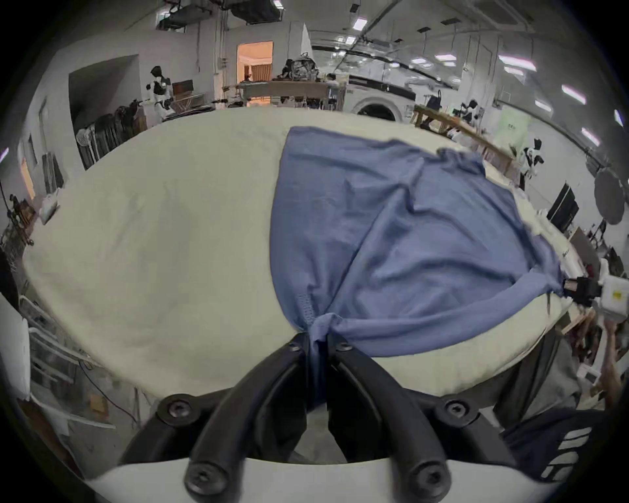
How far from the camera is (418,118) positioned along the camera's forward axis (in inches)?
48.08

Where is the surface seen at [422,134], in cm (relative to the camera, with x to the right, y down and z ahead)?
(55.1, -60.2, 73.0)

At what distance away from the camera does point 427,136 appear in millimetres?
734

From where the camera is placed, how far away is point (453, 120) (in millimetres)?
1110

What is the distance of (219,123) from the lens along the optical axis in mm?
444

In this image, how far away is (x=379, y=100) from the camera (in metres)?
1.098

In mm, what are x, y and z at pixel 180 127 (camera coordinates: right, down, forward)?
(-474, -437, 445)

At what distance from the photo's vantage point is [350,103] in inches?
45.24

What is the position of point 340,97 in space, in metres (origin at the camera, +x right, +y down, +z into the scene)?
(0.206, -1.257, 1.167)

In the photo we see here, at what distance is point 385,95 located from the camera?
1058 mm

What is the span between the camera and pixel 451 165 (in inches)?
14.84

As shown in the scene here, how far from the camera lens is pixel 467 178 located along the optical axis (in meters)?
0.364
